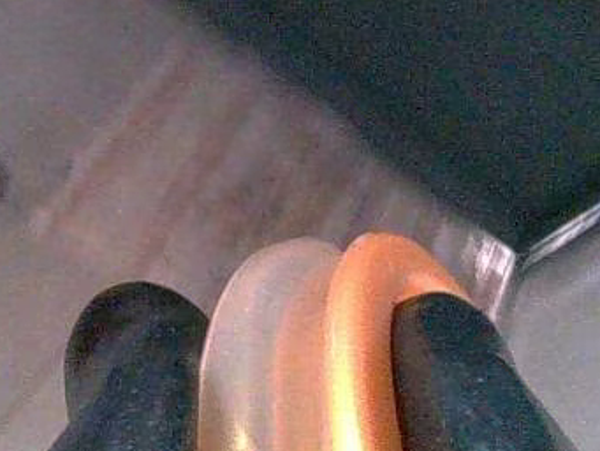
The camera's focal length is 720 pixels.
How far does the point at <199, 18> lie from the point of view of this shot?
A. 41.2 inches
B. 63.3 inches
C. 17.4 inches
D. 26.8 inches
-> A
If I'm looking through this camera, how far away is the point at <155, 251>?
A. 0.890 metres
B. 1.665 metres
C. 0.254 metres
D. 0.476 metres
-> A
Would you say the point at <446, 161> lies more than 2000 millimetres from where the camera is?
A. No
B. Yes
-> A
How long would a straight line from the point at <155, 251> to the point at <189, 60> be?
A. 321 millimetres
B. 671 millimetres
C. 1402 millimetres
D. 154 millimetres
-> A
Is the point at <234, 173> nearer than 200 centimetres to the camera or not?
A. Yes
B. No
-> A
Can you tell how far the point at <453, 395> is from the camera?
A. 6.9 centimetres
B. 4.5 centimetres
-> A
